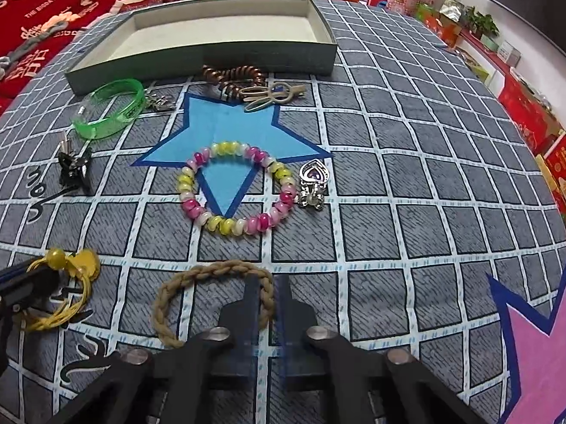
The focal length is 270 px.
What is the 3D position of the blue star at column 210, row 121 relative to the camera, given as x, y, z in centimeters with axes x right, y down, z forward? (-4.1, -7.2, 19.0)
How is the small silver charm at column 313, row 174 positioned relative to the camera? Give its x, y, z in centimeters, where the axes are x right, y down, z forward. (3.0, -2.6, 16.1)
